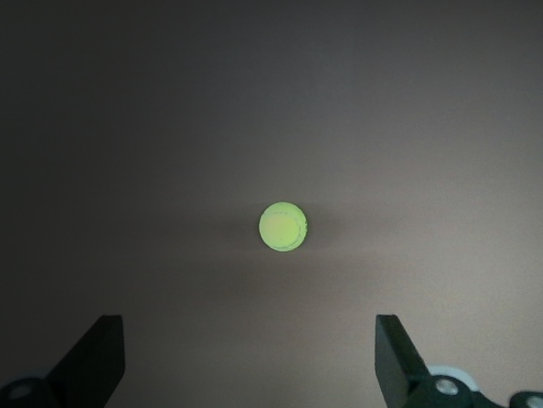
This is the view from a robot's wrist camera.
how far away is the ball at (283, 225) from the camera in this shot 56.2 centimetres
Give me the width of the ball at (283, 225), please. 6.6 centimetres
